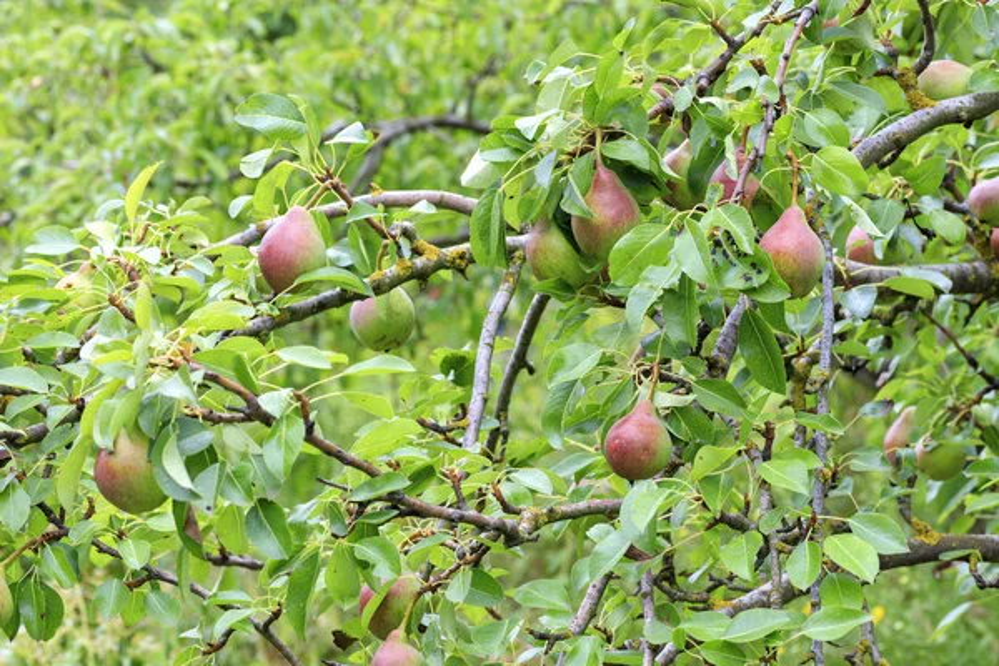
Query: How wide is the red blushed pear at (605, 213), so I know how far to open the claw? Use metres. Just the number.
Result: 0.06
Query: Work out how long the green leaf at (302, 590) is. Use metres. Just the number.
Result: 0.07
